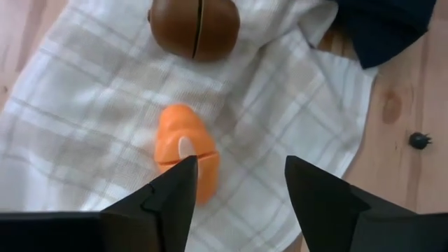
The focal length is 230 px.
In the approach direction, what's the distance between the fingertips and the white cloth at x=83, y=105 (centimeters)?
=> 7
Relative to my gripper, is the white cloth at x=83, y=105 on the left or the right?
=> left
